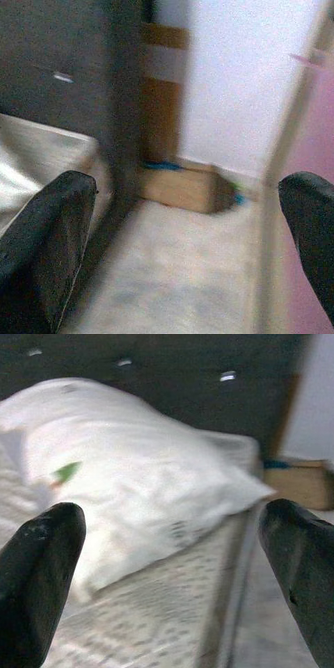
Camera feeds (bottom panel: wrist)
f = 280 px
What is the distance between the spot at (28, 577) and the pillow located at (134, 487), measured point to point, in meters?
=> 0.377 meters.
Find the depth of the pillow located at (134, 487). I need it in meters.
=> 0.434 meters.
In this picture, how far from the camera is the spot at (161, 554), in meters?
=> 0.457 meters.
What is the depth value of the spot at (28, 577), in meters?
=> 0.060 meters.
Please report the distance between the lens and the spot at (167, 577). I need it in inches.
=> 18.5 inches.
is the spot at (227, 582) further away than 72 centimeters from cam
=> No.
